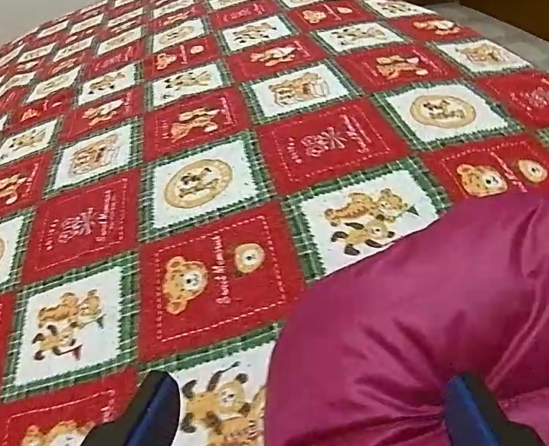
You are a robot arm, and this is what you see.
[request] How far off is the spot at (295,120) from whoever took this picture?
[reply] 0.367 m
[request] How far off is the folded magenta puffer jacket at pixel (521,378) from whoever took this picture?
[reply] 0.109 m
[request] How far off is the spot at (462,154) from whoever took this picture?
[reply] 0.299 m
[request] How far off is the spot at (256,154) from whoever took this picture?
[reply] 0.340 m
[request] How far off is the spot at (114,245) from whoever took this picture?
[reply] 0.297 m
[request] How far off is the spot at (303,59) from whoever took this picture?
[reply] 0.462 m
